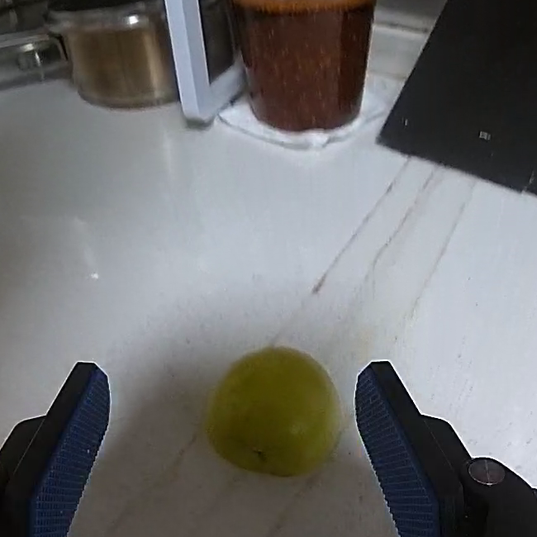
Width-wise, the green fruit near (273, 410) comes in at 5 centimetres.
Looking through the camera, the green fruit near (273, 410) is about 16 centimetres away.
